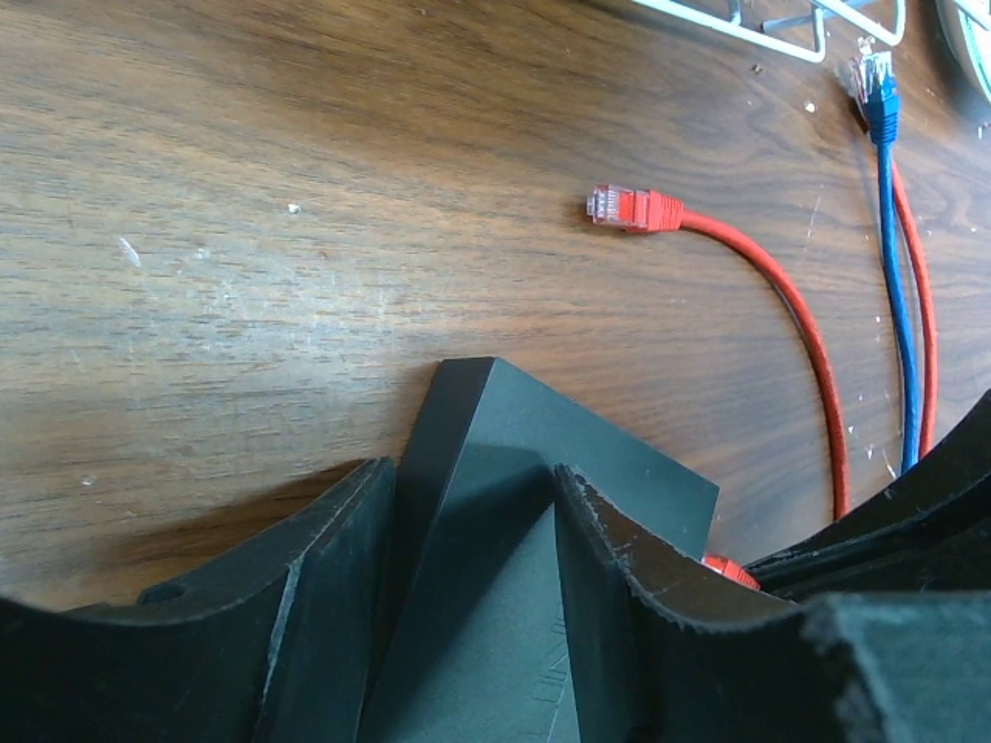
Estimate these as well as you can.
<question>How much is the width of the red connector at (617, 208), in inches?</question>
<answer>That'd be about 0.5 in.</answer>
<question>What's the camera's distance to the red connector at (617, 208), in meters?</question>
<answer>I'd estimate 0.193 m.</answer>
